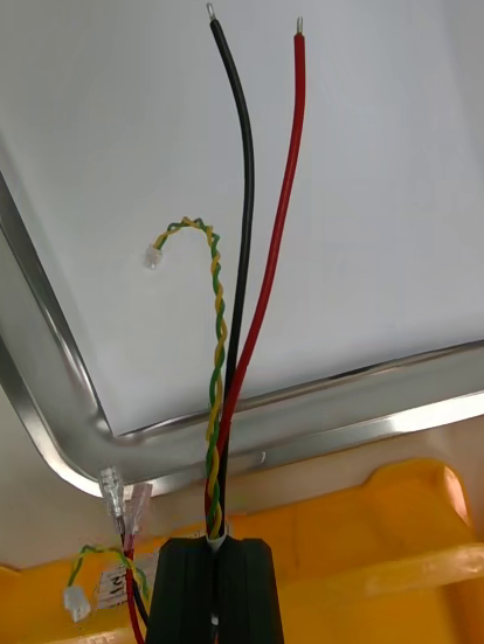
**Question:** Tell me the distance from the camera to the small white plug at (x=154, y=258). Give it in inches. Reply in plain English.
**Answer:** The depth is 8.0 inches.

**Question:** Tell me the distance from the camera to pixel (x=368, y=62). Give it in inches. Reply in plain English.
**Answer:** The depth is 7.0 inches.

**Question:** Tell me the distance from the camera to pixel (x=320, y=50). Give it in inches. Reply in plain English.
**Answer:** The depth is 6.9 inches.

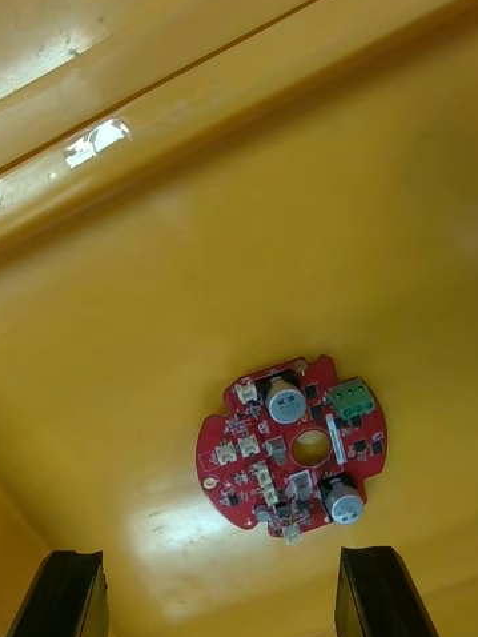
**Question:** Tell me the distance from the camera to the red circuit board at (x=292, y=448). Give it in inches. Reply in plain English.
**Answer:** The depth is 9.6 inches.

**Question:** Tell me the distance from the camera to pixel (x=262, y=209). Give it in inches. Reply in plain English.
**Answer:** The depth is 8.5 inches.

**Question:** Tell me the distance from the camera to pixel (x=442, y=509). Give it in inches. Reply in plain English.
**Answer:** The depth is 10.6 inches.

